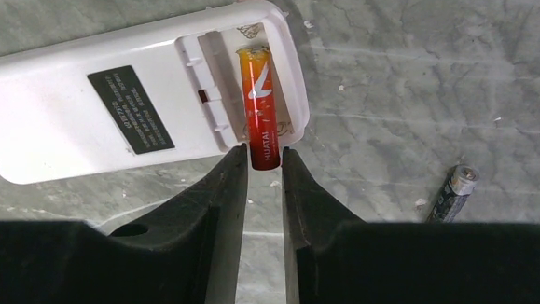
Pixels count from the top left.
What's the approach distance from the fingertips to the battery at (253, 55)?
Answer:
1.5 cm
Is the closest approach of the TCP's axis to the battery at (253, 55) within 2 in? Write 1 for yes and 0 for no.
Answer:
1
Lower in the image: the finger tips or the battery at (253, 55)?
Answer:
the finger tips
